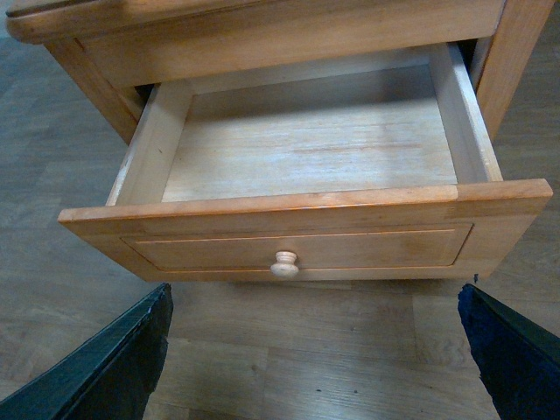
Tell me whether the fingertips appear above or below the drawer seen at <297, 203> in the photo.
below
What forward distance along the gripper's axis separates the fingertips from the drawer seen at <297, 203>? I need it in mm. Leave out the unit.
140
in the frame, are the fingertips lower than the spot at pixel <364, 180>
yes
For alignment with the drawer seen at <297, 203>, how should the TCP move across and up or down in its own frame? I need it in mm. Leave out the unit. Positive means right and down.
4, 46
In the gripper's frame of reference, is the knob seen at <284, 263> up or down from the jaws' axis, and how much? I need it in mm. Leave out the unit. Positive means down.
118
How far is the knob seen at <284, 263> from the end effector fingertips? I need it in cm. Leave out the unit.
20.1
